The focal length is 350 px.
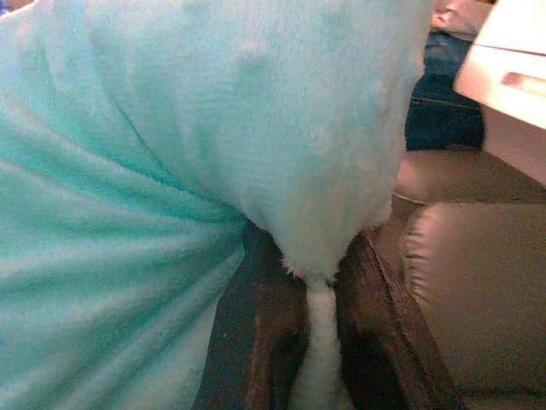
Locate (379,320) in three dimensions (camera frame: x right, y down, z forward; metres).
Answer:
(0.018, 0.021, 0.062)

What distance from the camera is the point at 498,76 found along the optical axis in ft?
1.976

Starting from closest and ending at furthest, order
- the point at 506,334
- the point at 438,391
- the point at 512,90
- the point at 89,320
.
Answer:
the point at 438,391
the point at 89,320
the point at 506,334
the point at 512,90

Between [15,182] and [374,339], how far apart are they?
3.53 inches

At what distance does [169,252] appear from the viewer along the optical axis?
88mm

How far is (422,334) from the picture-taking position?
63 mm

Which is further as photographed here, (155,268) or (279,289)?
(155,268)

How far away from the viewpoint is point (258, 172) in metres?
0.062

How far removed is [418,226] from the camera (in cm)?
53.0

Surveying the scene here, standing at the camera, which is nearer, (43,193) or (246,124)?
(246,124)

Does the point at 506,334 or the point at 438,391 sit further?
the point at 506,334

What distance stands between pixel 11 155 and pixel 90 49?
0.034 metres

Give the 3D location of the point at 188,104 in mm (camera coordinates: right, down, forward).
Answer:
(-17, -20, 69)

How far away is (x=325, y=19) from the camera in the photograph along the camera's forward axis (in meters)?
0.061

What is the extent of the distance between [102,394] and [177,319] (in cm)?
2.2

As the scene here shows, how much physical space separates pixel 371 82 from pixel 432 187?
1.972 ft

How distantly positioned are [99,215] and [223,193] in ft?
0.114

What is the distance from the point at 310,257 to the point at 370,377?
0.078 ft

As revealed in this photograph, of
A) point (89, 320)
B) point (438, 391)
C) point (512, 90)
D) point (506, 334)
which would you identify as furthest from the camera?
point (512, 90)

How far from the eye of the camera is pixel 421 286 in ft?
1.500

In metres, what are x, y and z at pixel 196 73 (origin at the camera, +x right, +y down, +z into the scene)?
(-0.015, -0.025, 0.066)

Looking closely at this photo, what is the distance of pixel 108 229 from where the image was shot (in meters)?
0.087

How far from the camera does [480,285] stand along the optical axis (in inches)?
17.06
